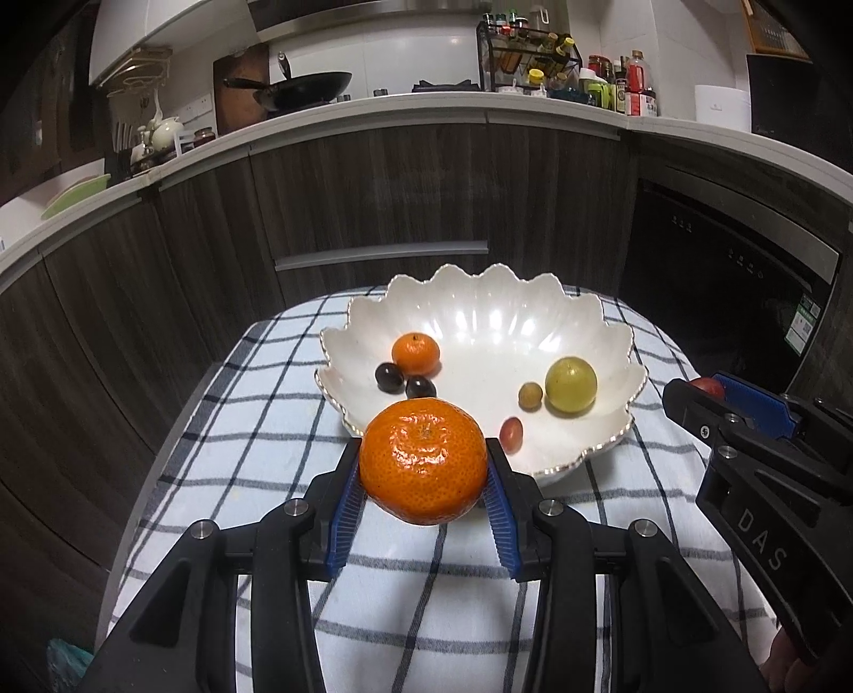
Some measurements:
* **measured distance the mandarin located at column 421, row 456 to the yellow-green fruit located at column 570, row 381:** 19.9 centimeters
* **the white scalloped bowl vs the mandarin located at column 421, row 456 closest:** The mandarin
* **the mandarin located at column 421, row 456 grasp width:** 4.0 centimeters
